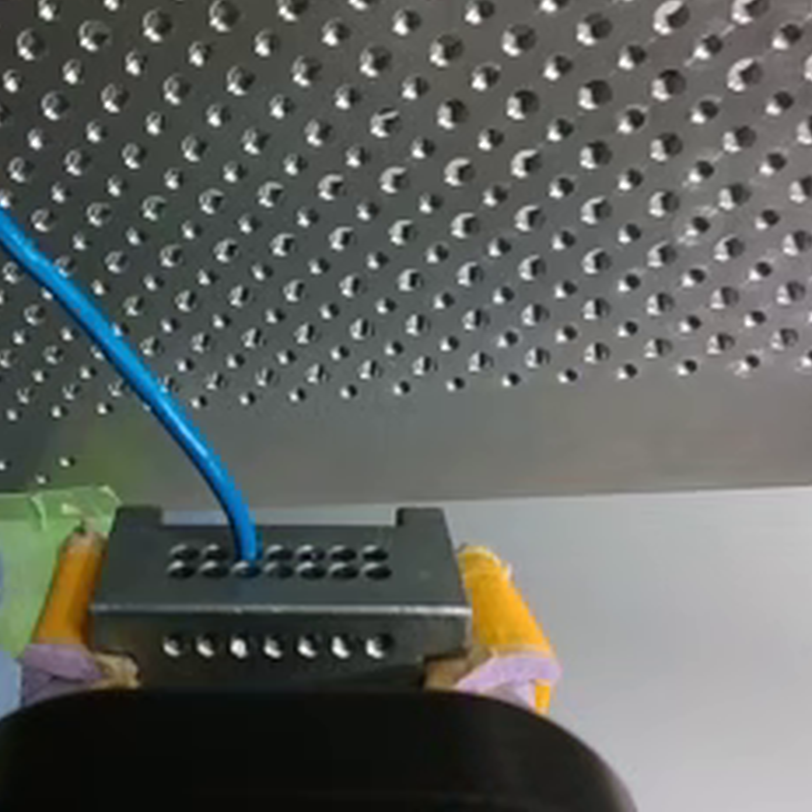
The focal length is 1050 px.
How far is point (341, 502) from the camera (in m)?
0.450
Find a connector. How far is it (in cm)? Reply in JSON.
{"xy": [274, 579], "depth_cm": 11.7}
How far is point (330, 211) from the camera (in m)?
0.344
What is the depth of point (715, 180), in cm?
31.9
